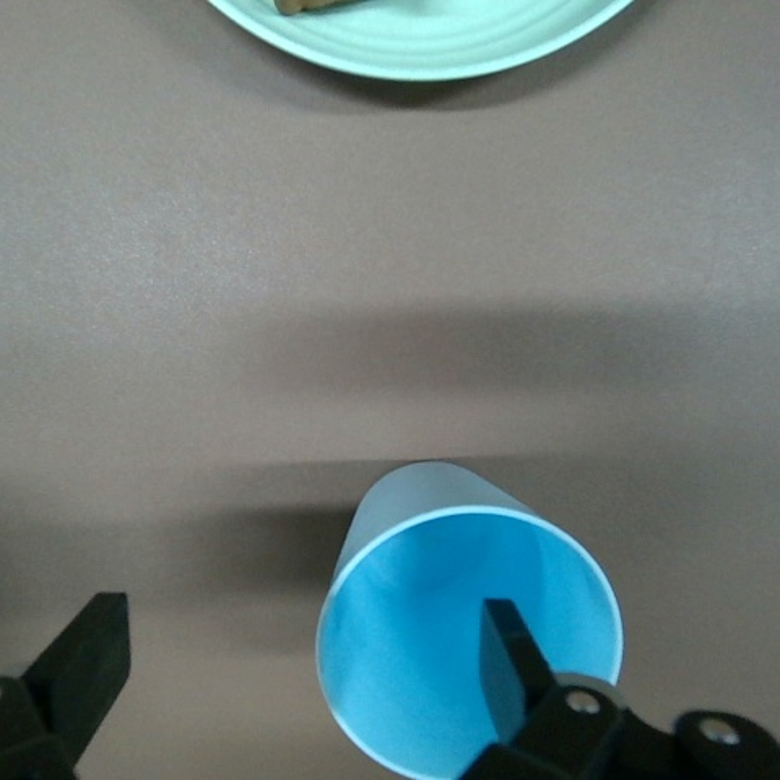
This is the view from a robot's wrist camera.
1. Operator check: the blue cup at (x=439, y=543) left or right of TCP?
Right.
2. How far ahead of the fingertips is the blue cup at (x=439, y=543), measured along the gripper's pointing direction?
7cm.
